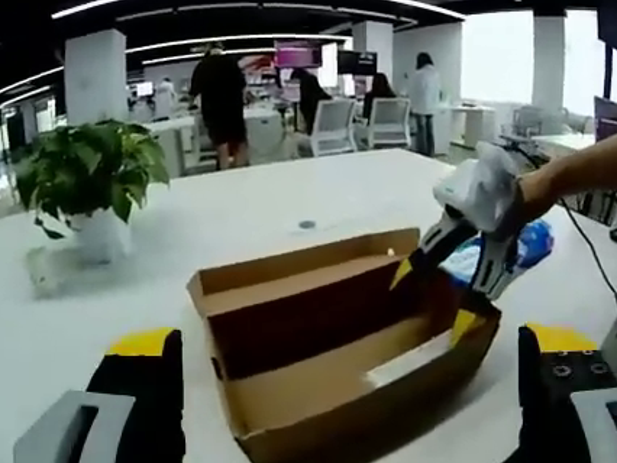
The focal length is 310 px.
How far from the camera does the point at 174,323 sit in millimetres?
430

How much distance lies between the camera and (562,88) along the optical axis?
3159 millimetres

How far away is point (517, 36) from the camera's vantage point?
3532 mm

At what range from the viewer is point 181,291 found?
0.503m

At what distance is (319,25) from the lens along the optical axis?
5.891 metres

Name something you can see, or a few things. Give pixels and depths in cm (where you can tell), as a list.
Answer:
- white desk (9,316)
- box (342,343): 38.2 cm

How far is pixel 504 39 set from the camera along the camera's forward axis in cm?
379.3

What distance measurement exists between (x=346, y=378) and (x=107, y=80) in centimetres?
568.9

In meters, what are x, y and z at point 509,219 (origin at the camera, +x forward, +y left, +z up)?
(0.253, -0.194, 0.008)

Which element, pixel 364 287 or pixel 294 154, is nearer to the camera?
pixel 364 287

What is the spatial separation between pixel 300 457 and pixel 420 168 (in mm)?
1045

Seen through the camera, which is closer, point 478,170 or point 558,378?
point 558,378

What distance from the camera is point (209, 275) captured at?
18.15 inches

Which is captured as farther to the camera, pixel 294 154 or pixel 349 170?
pixel 294 154

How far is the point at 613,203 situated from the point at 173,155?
153.35 inches

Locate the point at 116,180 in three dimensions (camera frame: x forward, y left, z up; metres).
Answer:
(0.512, 0.382, 0.087)

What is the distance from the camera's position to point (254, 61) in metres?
5.516

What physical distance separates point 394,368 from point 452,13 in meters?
6.385
